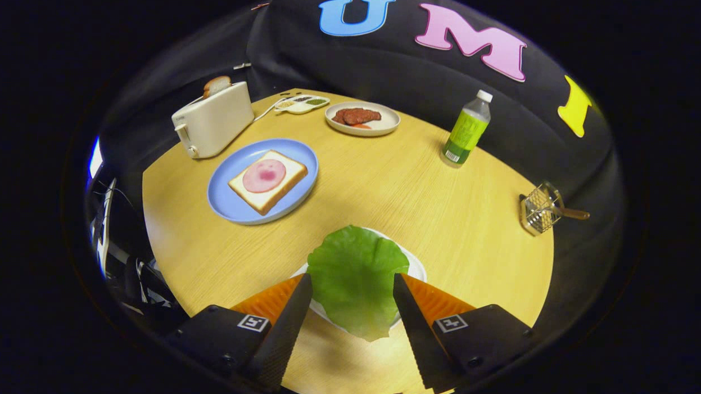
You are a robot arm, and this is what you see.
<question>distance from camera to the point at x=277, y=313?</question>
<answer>~0.078 m</answer>
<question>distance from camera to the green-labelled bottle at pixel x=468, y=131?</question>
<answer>~0.290 m</answer>
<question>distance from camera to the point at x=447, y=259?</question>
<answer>~0.227 m</answer>
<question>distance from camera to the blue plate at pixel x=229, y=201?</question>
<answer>~0.265 m</answer>
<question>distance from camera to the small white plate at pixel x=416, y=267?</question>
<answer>~0.207 m</answer>
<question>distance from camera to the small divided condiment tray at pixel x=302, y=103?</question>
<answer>~0.524 m</answer>
